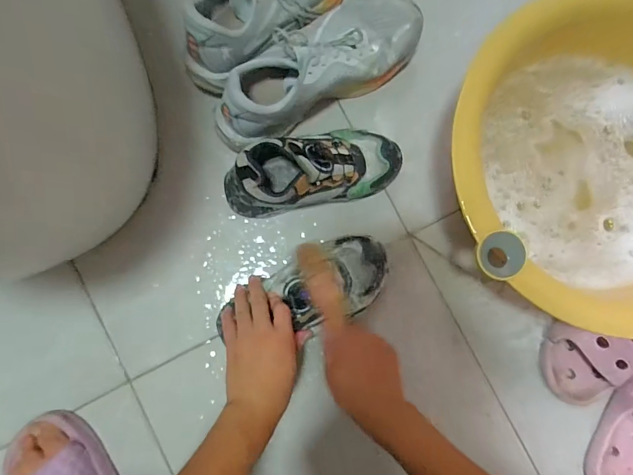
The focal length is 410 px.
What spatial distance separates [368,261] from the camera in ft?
1.584

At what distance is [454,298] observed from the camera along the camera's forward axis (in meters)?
0.525

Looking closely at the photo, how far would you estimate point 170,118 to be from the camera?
1.744 feet

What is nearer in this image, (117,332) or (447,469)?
(447,469)

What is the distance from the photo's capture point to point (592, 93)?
50.3cm

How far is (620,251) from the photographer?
484 mm

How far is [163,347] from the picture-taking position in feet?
1.646

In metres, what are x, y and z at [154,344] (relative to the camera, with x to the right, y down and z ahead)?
(-0.202, 0.134, 0.503)

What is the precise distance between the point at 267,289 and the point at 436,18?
0.433m

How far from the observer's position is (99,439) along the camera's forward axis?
0.482 meters

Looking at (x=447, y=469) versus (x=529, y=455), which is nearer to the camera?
(x=447, y=469)

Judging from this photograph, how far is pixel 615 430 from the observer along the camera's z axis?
50.4cm

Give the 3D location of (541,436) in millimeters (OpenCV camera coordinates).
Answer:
(286, 252, 516)

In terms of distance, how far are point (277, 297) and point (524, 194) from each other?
0.318 metres

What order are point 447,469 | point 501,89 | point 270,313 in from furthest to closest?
point 501,89 → point 270,313 → point 447,469

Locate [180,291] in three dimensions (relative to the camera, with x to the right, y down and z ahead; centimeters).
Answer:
(-17.1, 6.8, 51.1)

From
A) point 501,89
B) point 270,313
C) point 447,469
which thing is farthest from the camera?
point 501,89

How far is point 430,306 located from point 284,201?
229 mm

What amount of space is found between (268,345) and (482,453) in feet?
1.016

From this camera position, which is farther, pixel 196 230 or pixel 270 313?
pixel 196 230

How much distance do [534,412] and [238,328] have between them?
1.293 ft

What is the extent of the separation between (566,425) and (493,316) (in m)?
0.161

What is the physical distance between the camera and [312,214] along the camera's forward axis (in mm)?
540
